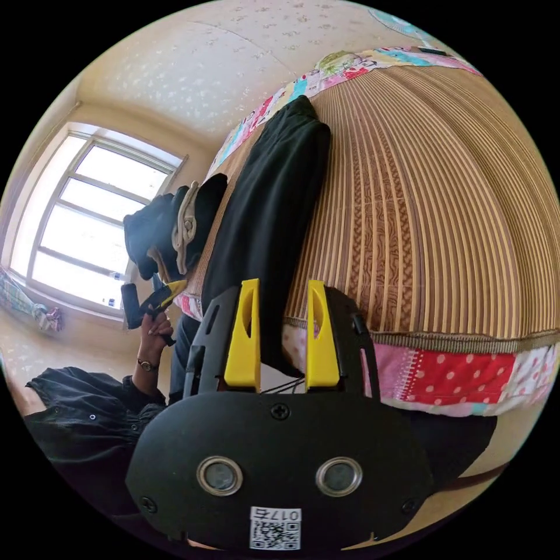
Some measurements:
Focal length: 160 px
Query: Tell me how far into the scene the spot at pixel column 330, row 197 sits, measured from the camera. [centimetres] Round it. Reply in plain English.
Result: Along the camera's viewing axis, the spot at pixel column 330, row 197 is 18 cm out.
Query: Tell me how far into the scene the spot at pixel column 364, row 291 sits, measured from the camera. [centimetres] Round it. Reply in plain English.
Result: Along the camera's viewing axis, the spot at pixel column 364, row 291 is 13 cm out.
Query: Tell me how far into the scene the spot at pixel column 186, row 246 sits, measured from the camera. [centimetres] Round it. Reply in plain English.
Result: Along the camera's viewing axis, the spot at pixel column 186, row 246 is 46 cm out.
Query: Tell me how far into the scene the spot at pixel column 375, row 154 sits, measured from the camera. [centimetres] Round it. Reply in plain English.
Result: Along the camera's viewing axis, the spot at pixel column 375, row 154 is 14 cm out.
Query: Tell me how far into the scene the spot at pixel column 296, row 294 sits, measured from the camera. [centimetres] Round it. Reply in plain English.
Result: Along the camera's viewing axis, the spot at pixel column 296, row 294 is 19 cm out.
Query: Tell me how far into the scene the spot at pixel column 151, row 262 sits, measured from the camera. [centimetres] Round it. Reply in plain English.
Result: Along the camera's viewing axis, the spot at pixel column 151, row 262 is 48 cm out.
